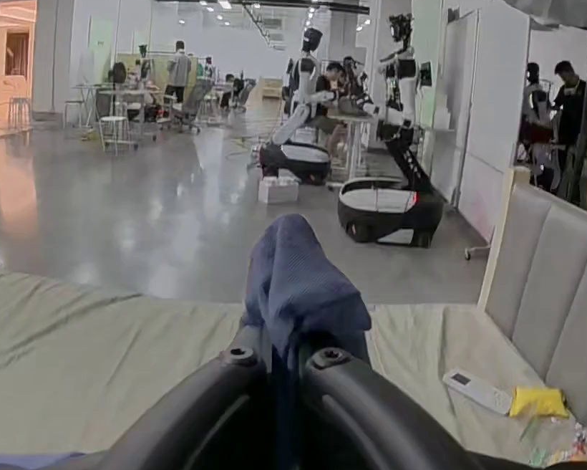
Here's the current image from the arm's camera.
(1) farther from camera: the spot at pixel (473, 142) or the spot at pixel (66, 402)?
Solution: The spot at pixel (473, 142).
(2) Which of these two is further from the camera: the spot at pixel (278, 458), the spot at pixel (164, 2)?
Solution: The spot at pixel (164, 2).
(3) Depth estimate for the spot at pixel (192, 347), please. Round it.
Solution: 0.8 m.
